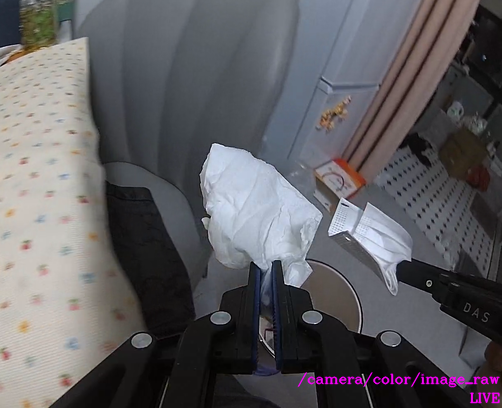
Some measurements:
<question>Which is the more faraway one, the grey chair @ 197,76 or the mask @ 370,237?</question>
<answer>the grey chair</answer>
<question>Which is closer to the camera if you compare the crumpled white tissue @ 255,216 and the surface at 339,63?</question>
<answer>the crumpled white tissue @ 255,216</answer>
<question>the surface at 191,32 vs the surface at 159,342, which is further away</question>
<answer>the surface at 191,32</answer>
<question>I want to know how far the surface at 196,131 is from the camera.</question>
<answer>about 43.2 cm</answer>
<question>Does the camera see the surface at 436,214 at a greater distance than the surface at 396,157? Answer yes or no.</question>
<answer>no</answer>
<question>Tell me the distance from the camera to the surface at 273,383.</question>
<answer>about 69.2 cm</answer>
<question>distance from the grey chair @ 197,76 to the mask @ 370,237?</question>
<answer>about 36.6 cm</answer>
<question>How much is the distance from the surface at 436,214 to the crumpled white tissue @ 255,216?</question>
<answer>about 182.0 cm</answer>
